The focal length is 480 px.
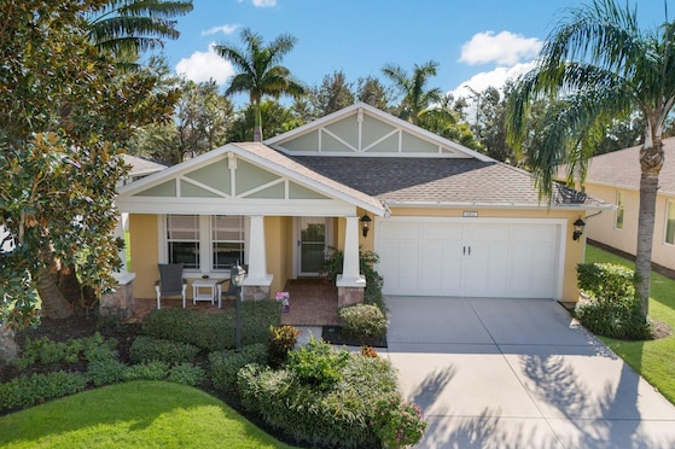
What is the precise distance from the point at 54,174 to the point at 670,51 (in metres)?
11.8

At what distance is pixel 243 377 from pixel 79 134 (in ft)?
16.7

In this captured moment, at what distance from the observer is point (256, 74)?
77.5 ft

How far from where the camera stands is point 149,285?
12626 mm

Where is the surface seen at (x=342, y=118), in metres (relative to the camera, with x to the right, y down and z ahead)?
(0.16, -3.60, 16.32)

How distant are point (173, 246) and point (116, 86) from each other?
4.73m

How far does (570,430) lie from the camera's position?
7.12 meters

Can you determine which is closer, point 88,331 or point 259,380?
point 259,380

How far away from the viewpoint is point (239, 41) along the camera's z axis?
2353 centimetres

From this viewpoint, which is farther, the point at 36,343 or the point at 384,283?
the point at 384,283

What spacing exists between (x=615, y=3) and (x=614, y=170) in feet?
43.4

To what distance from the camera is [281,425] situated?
6860 millimetres

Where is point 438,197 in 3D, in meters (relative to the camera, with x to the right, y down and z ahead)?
(2.79, -0.75, 13.14)

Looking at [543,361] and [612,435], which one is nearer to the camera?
[612,435]

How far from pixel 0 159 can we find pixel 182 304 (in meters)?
6.73

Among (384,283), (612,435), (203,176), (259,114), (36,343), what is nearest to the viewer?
(612,435)

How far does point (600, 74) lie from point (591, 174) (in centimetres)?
1414

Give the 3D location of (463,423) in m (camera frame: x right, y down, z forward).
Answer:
(1.92, 3.03, 7.28)

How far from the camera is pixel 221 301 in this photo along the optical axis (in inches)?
484

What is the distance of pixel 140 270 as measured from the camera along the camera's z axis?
41.2 feet

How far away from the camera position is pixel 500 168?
15.3m

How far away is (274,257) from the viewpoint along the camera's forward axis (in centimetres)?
1263

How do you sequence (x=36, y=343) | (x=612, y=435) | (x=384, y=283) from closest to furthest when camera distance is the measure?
1. (x=612, y=435)
2. (x=36, y=343)
3. (x=384, y=283)
